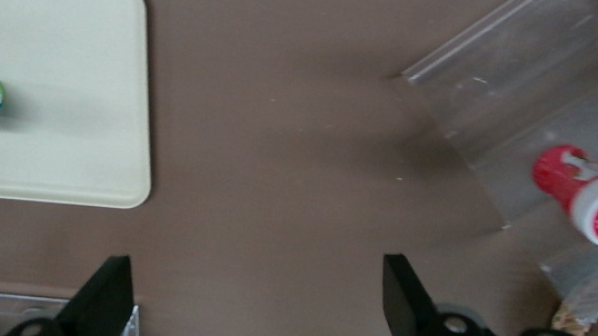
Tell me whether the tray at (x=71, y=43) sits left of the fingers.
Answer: yes
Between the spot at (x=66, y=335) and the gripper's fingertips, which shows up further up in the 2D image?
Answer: the gripper's fingertips
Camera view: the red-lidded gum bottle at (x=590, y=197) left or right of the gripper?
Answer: right
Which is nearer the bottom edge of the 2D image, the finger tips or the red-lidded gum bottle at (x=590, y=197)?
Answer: the finger tips
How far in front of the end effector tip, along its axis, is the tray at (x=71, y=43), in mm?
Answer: about 316mm
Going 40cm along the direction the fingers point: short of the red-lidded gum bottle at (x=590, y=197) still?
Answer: no
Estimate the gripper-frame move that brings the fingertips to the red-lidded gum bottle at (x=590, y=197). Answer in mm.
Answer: 237mm to the right / 32mm down / 161mm forward
